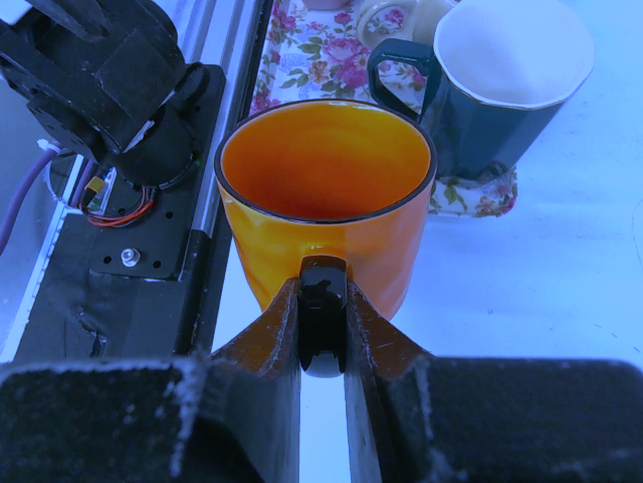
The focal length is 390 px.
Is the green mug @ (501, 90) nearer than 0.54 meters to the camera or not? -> Yes.
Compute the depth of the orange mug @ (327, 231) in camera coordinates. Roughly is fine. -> 0.13 meters.
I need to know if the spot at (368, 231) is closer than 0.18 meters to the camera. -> Yes.
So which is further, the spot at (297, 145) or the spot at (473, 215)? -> The spot at (473, 215).
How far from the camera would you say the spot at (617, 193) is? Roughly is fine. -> 0.30 meters.
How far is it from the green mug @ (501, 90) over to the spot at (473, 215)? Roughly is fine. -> 0.09 meters.
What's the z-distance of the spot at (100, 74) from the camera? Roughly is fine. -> 0.20 meters.
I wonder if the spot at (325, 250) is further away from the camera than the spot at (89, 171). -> No.
